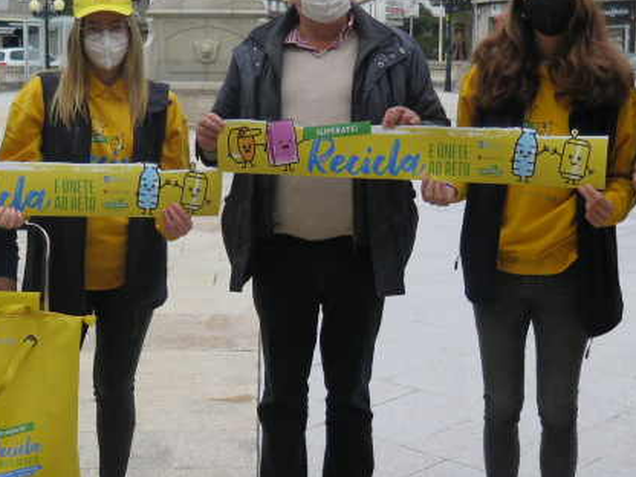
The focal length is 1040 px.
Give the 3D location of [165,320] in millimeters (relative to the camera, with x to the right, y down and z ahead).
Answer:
(-1014, 542, 6907)

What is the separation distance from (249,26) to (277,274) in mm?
14245

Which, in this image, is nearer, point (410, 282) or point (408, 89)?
point (408, 89)

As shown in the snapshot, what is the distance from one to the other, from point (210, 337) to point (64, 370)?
142 inches

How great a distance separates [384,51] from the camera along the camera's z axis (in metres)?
3.41

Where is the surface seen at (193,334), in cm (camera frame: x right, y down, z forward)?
(-79, 60, 657)

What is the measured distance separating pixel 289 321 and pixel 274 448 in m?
0.49

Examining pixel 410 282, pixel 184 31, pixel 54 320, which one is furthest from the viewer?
pixel 184 31

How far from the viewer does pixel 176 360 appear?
5993 mm

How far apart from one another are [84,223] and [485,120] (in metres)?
1.33

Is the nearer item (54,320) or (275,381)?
(54,320)

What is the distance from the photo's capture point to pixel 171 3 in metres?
17.0

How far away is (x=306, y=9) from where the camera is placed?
134 inches

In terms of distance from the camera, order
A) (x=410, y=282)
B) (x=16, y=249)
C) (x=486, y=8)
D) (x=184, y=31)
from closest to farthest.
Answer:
(x=16, y=249) → (x=410, y=282) → (x=184, y=31) → (x=486, y=8)

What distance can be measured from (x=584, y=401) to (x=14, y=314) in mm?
3307

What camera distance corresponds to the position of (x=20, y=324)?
2.84 meters

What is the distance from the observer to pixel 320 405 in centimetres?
527

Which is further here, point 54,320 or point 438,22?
point 438,22

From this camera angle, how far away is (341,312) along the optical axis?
3.49m

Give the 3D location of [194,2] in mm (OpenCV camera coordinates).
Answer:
(-2029, -3888, 16934)

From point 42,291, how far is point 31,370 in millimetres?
375

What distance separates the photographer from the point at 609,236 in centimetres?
327

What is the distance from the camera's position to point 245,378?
566 centimetres
